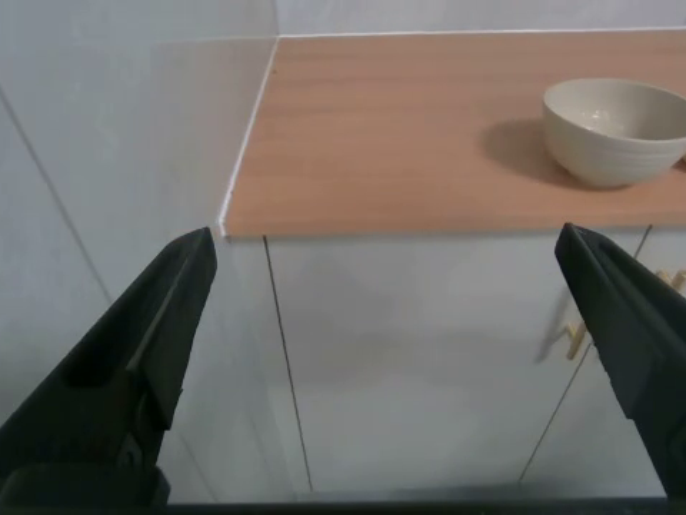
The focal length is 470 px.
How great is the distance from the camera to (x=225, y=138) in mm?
454

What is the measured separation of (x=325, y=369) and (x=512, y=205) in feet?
1.037

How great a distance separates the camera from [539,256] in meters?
0.467

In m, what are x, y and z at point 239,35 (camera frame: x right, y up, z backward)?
(-0.118, 0.252, -0.530)

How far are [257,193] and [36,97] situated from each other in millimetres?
273

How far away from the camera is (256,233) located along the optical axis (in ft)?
1.421

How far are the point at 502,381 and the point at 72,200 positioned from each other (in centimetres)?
56.8

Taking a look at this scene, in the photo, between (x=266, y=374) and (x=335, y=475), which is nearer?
(x=266, y=374)

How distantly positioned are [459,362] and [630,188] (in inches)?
11.27

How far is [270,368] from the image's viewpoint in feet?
1.973

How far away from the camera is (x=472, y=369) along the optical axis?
0.606m

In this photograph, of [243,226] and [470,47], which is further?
[470,47]

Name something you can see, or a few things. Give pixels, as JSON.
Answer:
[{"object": "bowl", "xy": [620, 129]}]

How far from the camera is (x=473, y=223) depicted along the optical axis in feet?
1.424

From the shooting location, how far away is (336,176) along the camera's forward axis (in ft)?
1.576

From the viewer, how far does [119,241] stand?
256mm

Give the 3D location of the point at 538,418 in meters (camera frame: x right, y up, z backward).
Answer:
(0.296, -0.246, -0.691)

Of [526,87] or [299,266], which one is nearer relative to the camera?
[299,266]
